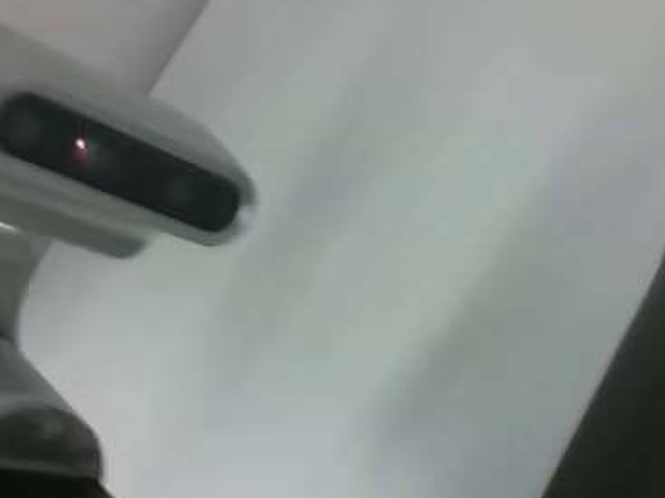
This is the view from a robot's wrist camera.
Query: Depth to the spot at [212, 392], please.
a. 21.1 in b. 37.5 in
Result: a. 21.1 in
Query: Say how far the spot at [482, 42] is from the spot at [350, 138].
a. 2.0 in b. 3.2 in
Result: b. 3.2 in
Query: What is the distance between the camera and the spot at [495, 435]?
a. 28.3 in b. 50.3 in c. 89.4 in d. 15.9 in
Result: d. 15.9 in
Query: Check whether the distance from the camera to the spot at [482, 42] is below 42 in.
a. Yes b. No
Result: a. Yes
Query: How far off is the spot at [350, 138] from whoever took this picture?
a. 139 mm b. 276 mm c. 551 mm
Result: c. 551 mm
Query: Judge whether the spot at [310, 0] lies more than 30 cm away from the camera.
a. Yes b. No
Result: a. Yes
